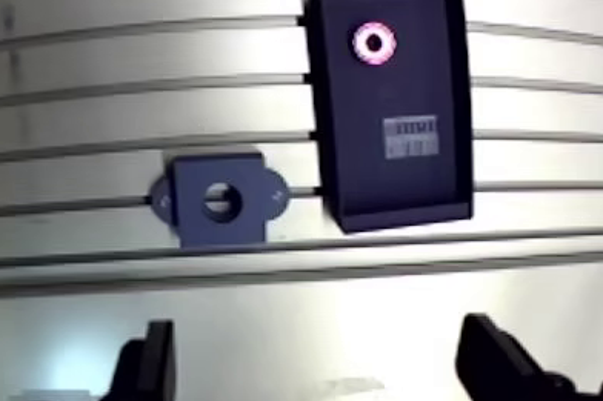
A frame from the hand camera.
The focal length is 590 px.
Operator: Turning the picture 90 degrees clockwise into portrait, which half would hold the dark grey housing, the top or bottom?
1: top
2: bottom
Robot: 1
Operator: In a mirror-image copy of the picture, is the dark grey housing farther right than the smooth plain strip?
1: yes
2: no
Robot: 1
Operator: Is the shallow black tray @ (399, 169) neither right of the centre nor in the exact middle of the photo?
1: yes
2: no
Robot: 2
